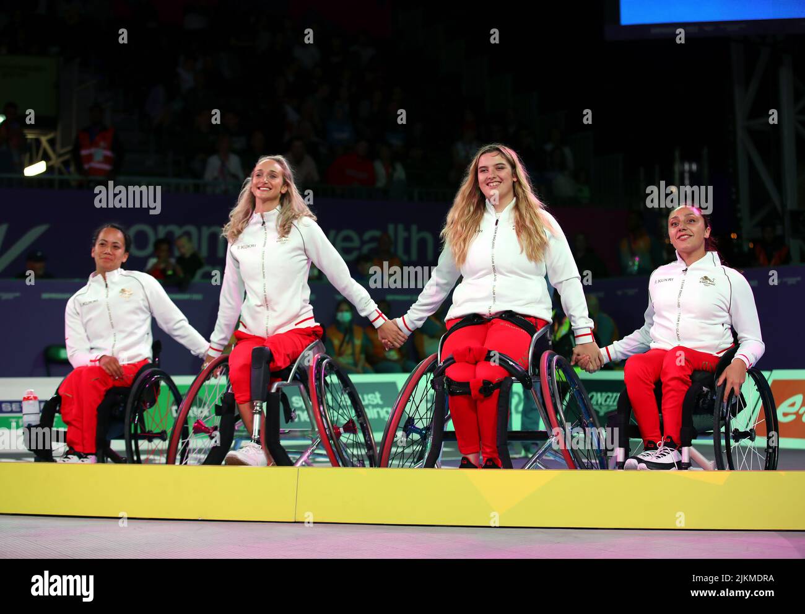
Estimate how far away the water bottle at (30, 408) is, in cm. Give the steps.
Endpoints: (29, 389), (32, 426)
True size ≈ 20.1 cm
Apparent size = sqrt((32 - 29)^2 + (426 - 389)^2) = 37 px
Focal length ≈ 1030 px
Distance from the camera = focal length * true size / apparent size = 1030 * 20.1 / 37 = 559.5 cm
